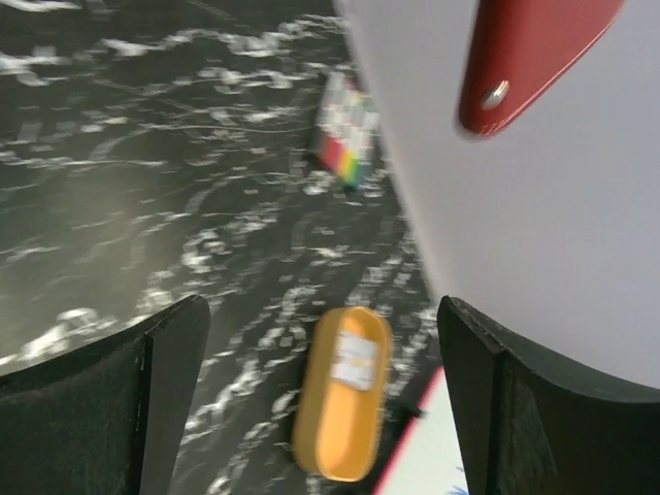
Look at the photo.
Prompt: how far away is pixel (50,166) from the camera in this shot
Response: About 336 mm.

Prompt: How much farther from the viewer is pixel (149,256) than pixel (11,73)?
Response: About 62 mm.

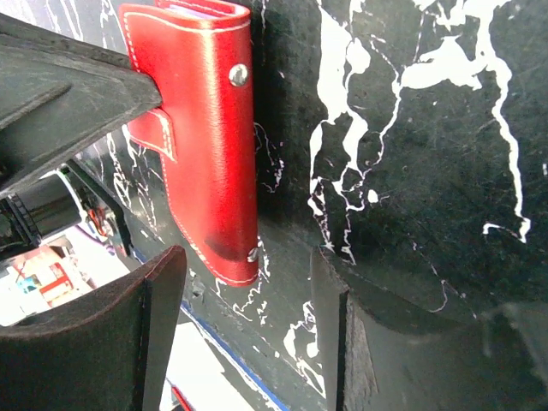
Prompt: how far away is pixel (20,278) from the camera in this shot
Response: About 678 mm.

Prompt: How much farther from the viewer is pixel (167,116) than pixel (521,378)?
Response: About 116 mm.

